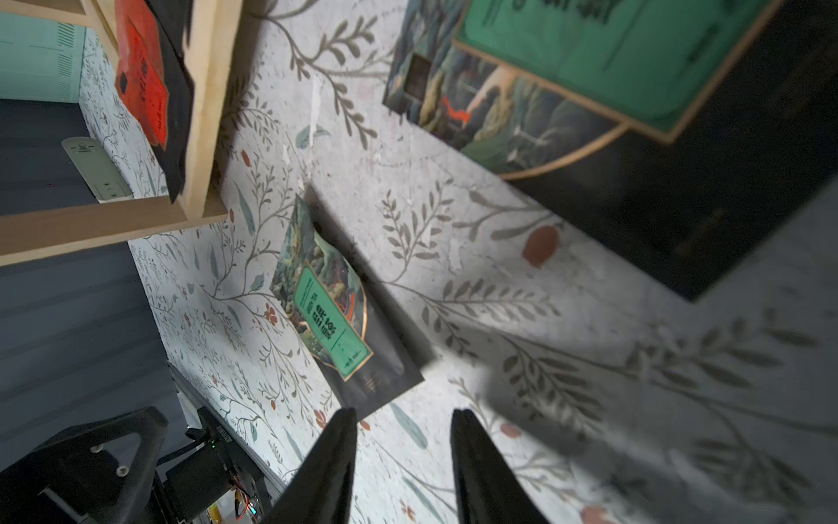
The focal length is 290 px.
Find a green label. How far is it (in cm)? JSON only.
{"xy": [330, 326], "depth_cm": 13.8}
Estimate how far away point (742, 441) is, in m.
0.061
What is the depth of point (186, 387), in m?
0.501
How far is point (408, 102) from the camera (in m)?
0.086
